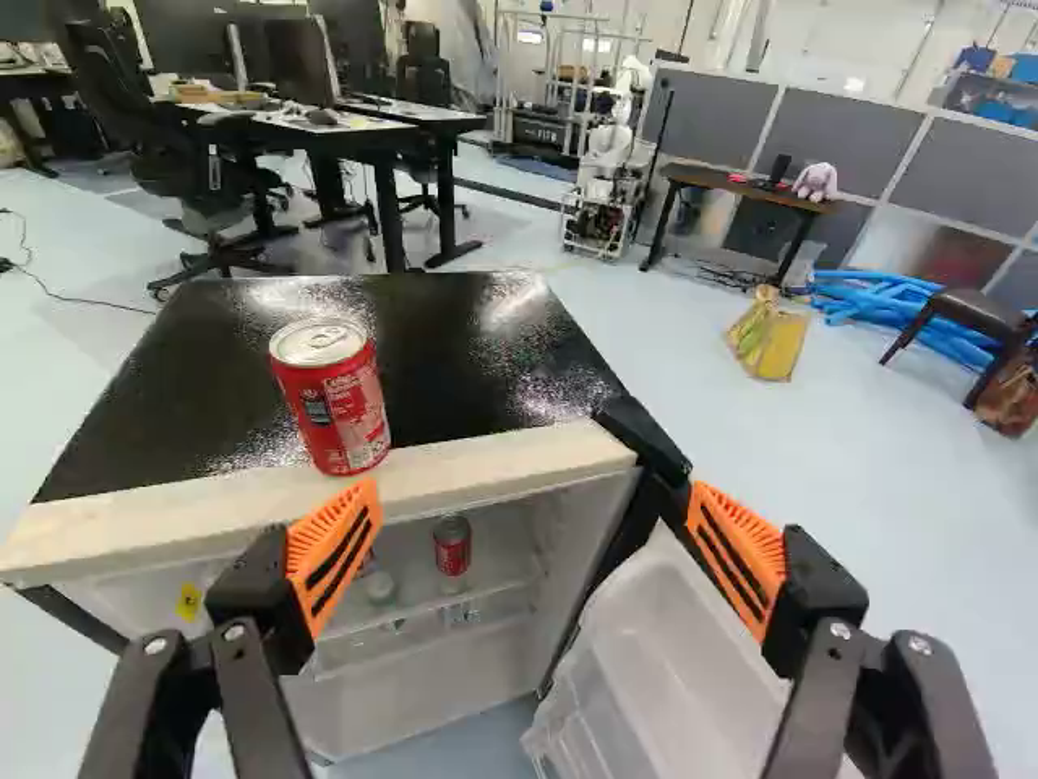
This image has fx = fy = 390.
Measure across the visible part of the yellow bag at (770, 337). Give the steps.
Physical span ≈ 37.1 cm
Edges: (741, 317), (798, 356)
Apparent span = √((798 - 741)² + (356 - 317)²) = 69 px
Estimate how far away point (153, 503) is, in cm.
27.3
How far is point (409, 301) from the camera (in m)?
0.511
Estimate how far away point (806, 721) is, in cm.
8.3
